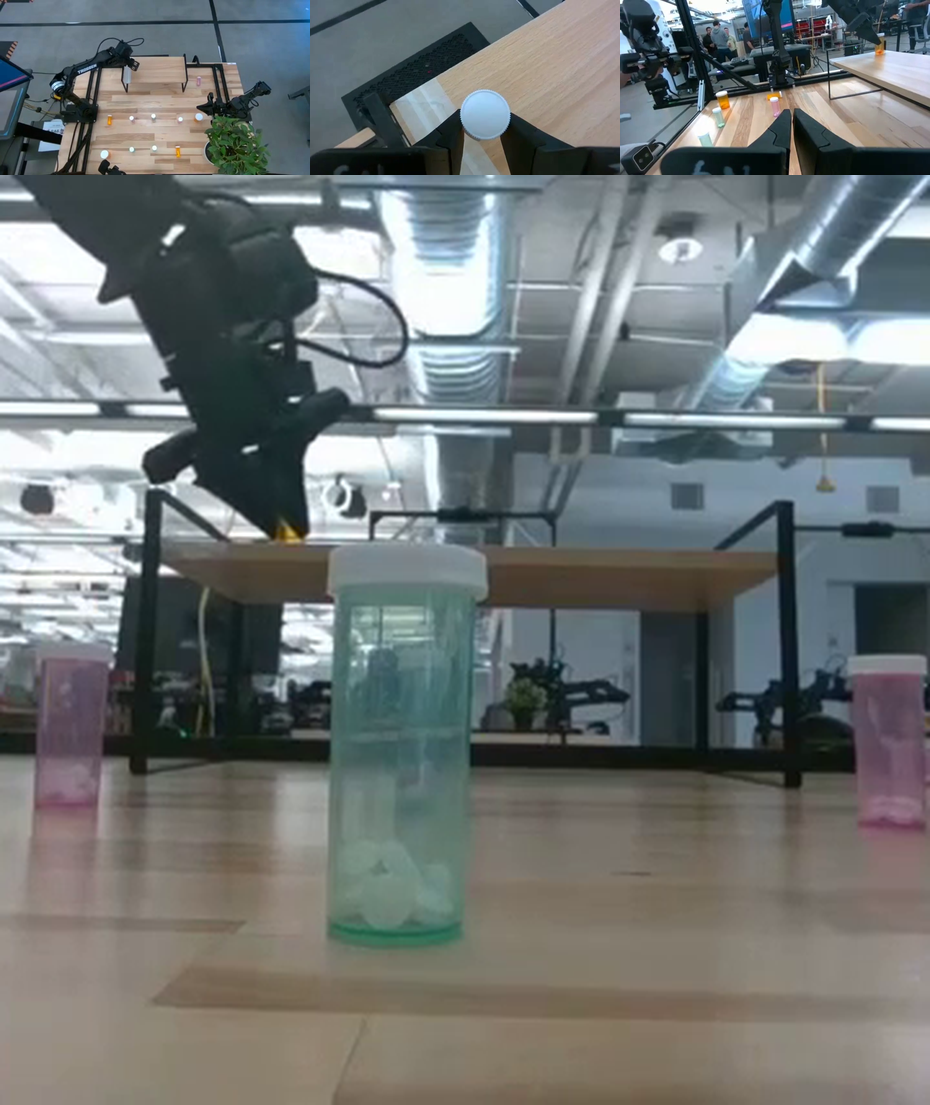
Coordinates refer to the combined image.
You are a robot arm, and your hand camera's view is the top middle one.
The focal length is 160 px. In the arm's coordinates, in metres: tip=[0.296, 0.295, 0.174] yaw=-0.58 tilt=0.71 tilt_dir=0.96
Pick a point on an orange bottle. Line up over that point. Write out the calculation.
Orange bottle: pixel (485, 115)
Where the gripper would land: (481, 116)
Error right in the image: about -0.001 m
Error up in the image: about -0.004 m
Image right, in the arm's axes = (cos(yaw), sin(yaw)) = (cos(-0.58), sin(-0.58)) = (0.836, -0.548)
Image up, in the arm's axes = (-sin(yaw), cos(yaw)) = (0.548, 0.836)
Move = error right * image right + error up * image up = -0.001 * (0.836, -0.548) + (-0.004) * (0.548, 0.836) = (-0.003, -0.003) m
New position = tip + move = (0.296, 0.295) + (-0.003, -0.003) = (0.293, 0.292) m
Distance to move = sqrt((-0.003)^2 + (-0.003)^2) = 0.004 m
Lined up to begin with (within 0.02 m)? 0.004 < 0.02, so yes
